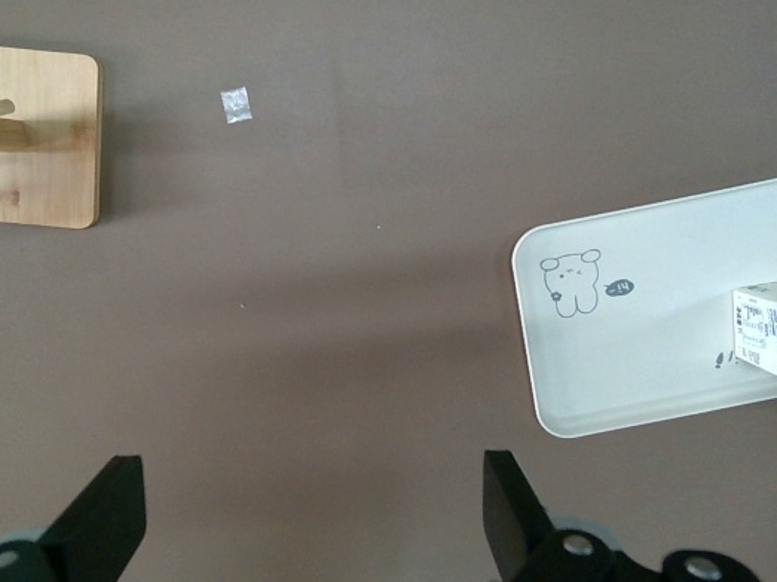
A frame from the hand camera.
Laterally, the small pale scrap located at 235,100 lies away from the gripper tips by 0.101 meters left.
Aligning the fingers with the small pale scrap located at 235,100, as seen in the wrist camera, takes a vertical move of 0.167 meters up.
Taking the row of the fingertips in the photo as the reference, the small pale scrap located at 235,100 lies above it.
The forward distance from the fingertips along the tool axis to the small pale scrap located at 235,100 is 0.389 meters.
